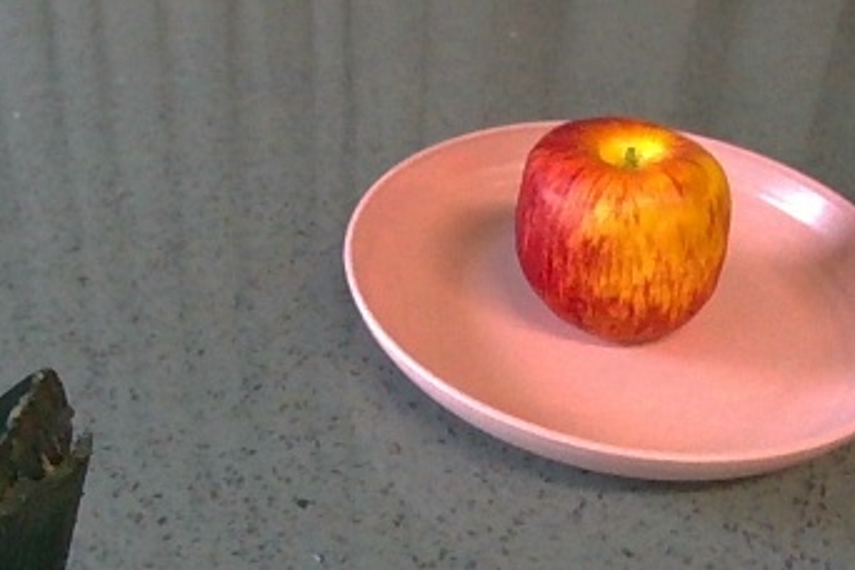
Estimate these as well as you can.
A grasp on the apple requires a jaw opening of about 0.067 m.
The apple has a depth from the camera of 0.304 m.
